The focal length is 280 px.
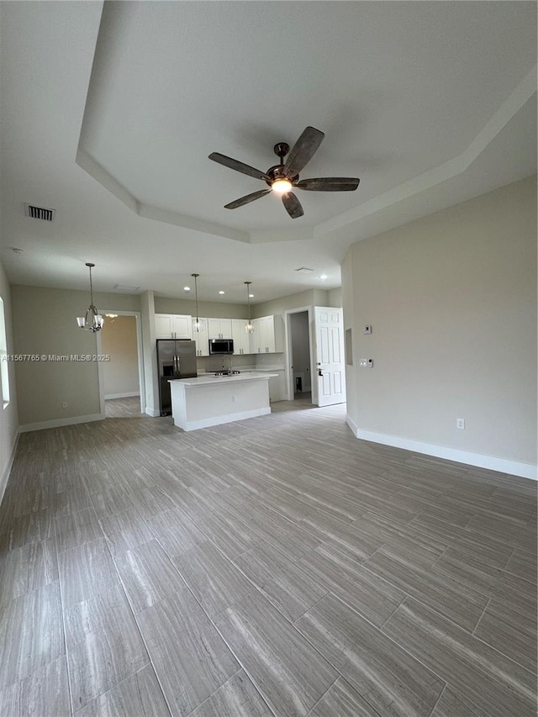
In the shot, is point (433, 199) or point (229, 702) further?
point (433, 199)

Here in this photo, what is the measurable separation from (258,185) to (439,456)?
3.76m

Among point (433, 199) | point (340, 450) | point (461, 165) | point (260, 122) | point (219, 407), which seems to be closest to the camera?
point (260, 122)

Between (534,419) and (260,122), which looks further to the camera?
(534,419)

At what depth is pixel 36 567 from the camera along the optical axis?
1909 mm

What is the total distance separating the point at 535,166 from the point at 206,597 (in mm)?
4225

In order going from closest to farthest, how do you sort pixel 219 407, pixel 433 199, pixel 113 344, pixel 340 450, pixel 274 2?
1. pixel 274 2
2. pixel 433 199
3. pixel 340 450
4. pixel 219 407
5. pixel 113 344

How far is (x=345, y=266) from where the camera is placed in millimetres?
4961

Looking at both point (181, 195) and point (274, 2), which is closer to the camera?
point (274, 2)

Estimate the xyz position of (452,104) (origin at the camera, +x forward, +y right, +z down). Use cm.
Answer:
(200, 130, -180)

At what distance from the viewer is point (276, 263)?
5.05m

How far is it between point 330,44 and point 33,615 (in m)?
3.54

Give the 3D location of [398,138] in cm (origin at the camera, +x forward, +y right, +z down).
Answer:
(230, 105, -180)

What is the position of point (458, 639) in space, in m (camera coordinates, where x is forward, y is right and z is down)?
(1.33, 0.89, 1.32)

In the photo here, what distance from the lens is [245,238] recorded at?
4066 mm

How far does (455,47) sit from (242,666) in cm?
337

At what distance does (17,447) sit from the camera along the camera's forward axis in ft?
15.4

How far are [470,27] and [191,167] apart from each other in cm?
208

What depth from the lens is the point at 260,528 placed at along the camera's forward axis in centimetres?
224

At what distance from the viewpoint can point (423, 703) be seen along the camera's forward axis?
109cm

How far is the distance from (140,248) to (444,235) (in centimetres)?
401

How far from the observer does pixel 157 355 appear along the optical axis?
22.4 feet

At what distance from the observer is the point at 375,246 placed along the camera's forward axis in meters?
4.03
